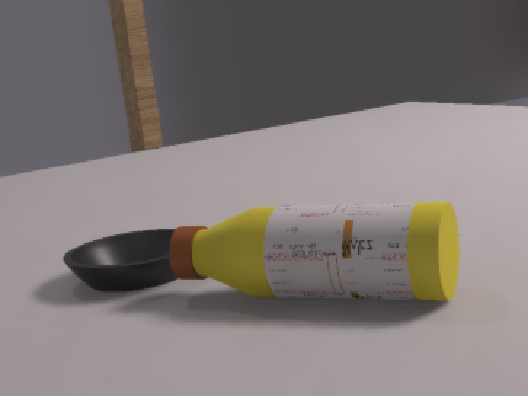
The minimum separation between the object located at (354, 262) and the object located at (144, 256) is 11 mm.
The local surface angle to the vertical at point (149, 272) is 34 degrees.
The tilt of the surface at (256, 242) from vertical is 28 degrees.
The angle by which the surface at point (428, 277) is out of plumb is 15 degrees.
